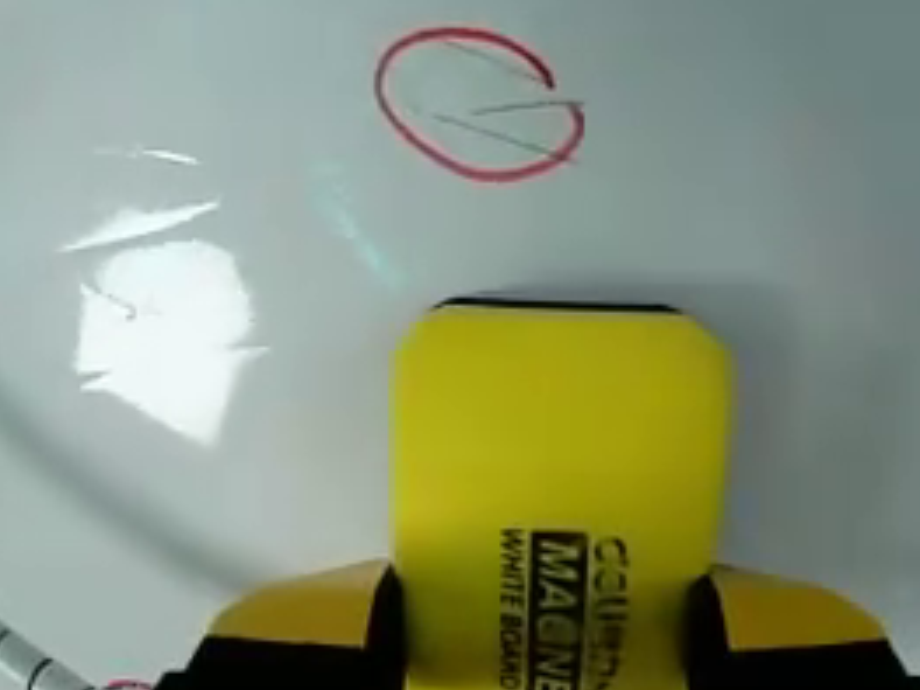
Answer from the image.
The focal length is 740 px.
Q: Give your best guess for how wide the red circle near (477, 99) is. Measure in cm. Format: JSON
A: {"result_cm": 3.5}
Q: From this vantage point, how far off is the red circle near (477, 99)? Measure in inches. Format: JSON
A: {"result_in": 5.1}
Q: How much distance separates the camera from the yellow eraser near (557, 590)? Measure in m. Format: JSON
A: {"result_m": 0.107}
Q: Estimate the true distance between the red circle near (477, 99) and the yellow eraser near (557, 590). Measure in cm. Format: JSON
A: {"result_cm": 8.4}
